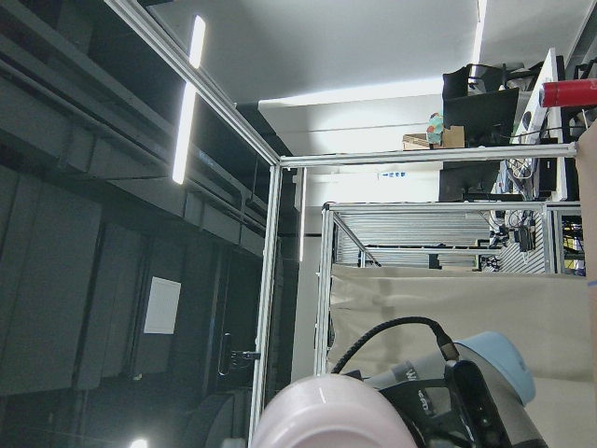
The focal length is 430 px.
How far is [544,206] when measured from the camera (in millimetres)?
1774

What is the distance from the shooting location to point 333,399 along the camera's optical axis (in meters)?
0.261

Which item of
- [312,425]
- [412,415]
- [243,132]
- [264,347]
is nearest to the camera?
[312,425]

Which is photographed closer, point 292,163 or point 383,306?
point 292,163

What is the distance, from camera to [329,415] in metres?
0.249

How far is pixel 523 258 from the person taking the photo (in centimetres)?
210.0

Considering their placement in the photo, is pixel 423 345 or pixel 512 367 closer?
pixel 512 367

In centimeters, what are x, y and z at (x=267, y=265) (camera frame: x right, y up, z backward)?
(-10.6, -14.0, -140.7)

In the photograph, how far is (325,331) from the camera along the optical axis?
1904mm

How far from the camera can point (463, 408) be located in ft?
1.005

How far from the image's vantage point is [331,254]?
1989 mm

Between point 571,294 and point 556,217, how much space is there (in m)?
0.316

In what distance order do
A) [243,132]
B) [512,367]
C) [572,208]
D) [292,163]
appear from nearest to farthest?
[512,367]
[243,132]
[292,163]
[572,208]

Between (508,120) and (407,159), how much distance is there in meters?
0.972

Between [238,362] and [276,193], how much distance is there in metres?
0.567

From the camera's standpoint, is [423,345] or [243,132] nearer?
[243,132]

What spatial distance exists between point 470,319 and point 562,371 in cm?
36.5

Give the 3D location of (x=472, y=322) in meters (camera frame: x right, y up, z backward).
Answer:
(0.690, -0.399, -1.721)

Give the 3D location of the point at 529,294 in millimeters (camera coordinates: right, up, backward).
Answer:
(893, -279, -1674)

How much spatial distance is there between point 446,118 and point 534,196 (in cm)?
53.8

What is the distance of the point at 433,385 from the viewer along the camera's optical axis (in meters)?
0.337

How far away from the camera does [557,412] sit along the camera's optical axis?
155.4 cm

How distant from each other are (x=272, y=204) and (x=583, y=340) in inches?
49.96
